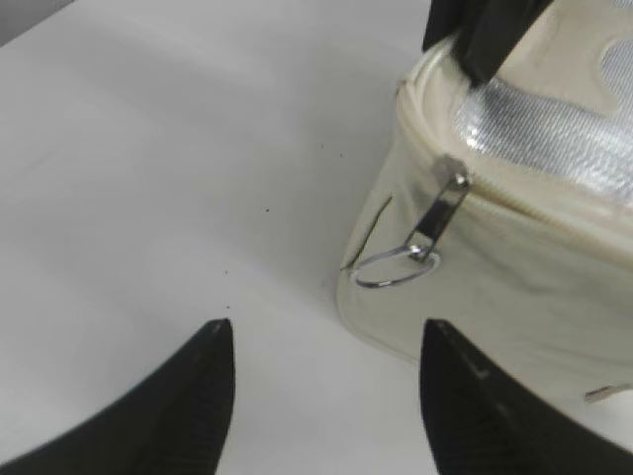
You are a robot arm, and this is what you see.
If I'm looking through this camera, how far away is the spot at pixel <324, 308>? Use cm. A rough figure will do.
Somewhere near 28 centimetres.

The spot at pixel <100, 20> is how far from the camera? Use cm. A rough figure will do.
The camera is 40 centimetres from the spot at pixel <100, 20>.

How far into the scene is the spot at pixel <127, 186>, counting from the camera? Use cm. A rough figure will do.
It's about 31 centimetres away.

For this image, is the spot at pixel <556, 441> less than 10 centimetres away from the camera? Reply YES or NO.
YES

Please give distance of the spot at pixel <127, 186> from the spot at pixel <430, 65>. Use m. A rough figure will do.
Looks like 0.22 metres.

